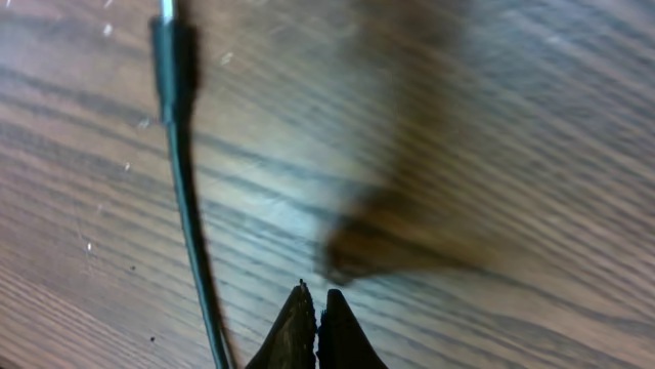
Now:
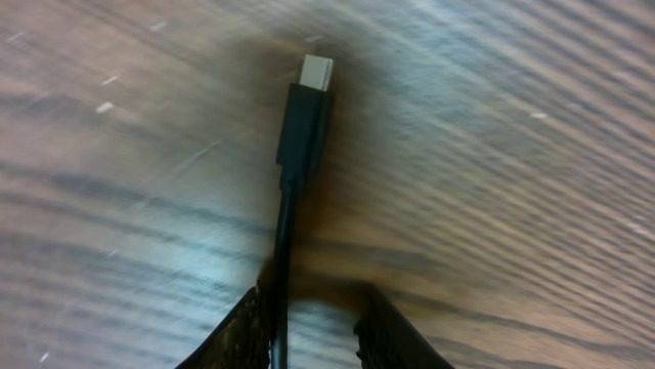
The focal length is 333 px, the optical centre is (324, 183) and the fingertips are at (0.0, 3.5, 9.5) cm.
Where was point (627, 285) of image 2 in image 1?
[648, 254]
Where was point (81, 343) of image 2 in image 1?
[113, 239]
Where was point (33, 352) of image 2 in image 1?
[82, 241]
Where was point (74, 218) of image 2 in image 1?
[95, 133]
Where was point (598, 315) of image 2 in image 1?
[604, 282]
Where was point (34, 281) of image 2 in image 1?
[74, 184]
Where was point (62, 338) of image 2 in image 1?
[100, 233]
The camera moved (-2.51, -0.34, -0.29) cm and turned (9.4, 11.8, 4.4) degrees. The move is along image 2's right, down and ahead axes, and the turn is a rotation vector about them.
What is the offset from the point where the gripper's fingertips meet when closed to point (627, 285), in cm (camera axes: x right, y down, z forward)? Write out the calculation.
Same point in image 1: (648, 254)
Lens distortion: small
Without the rotation = (648, 254) rotated by (-9.4, -11.8, -4.4) degrees = (550, 277)
Disparity in x = 550 − 627 = -77 px
Pixels from centre = 550 − 324 = 226 px
Depth = (focal length × move right − pixels from centre × move ahead) ÷ disparity = (333 × (-2.51) − 226 × (-0.29)) ÷ (-77) = (-835.83 − (-65.54)) ÷ (-77) = -770.29 ÷ (-77) = 10.0 cm
Right of the camera = (x − centre x) × depth ÷ focal length = (627 − 324) × 10.0 ÷ 333 = 9.1 cm
Down from the camera = (y − centre y) × depth ÷ focal length = (285 − 183) × 10.0 ÷ 333 = 3.1 cm
Offset = (right, down, depth) − fingertips = (9.1, 3.1, 10.0) − (0.0, 3.5, 9.5) = (9.1, -0.4, 0.5) cm
If I closed now, would that point be between the fingertips? no
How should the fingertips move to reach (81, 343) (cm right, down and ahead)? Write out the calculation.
Same point in image 1: (113, 239)
Lens distortion: small
Without the rotation = (113, 239) rotated by (-9.4, -11.8, -4.4) degrees = (-6, 337)
Disparity in x = -6 − 81 = -87 px
Pixels from centre = -6 − 324 = -330 px
Depth = (focal length × move right − pixels from centre × move ahead) ÷ disparity = (333 × (-2.51) − (-330) × (-0.29)) ÷ (-87) = (-835.83 − 95.7) ÷ (-87) = -931.53 ÷ (-87) = 10.7 cm
Right of the camera = (x − centre x) × depth ÷ focal length = (81 − 324) × 10.7 ÷ 333 = -7.8 cm
Down from the camera = (y − centre y) × depth ÷ focal length = (343 − 183) × 10.7 ÷ 333 = 5.1 cm
Offset = (right, down, depth) − fingertips = (-7.8, 5.1, 10.7) − (0.0, 3.5, 9.5) = (-7.8, 1.6, 1.2) cm
If I closed now, would that point be between the fingertips? no
